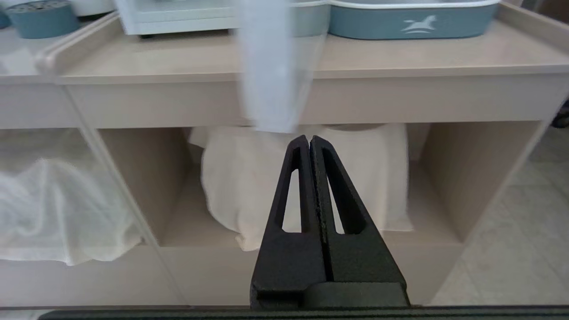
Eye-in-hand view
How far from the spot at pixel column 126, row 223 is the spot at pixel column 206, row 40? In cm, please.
54.7

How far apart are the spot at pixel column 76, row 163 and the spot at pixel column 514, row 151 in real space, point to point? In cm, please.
102.5

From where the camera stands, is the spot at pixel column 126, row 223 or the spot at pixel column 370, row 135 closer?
spot at pixel column 370, row 135

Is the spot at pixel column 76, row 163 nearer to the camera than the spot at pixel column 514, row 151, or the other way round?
spot at pixel column 514, row 151

